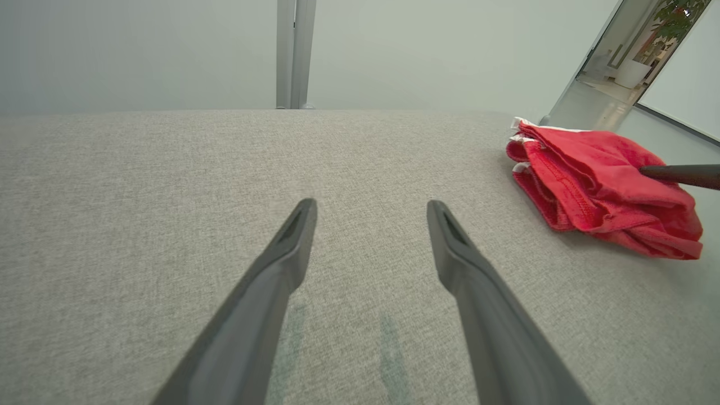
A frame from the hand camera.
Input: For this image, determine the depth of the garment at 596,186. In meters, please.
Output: 0.223 meters
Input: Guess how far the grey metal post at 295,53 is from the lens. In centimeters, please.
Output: 57.2 centimeters
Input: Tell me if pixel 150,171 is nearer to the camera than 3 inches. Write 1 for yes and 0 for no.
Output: 0
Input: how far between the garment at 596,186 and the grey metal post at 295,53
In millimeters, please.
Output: 560 millimeters
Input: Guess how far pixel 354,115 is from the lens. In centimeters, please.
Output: 36.7 centimeters
